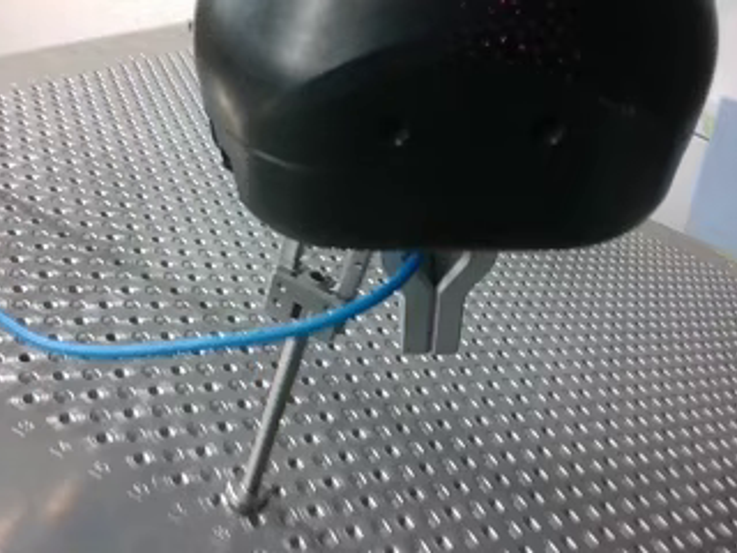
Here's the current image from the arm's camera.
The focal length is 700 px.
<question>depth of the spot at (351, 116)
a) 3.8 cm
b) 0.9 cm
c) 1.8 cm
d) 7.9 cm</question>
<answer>d</answer>
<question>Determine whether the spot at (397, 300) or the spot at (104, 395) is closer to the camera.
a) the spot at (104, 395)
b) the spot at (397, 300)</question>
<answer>a</answer>
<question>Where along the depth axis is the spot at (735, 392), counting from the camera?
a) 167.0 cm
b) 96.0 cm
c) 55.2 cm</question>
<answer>c</answer>
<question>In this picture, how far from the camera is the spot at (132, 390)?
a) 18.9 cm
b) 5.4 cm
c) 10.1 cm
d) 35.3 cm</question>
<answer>d</answer>
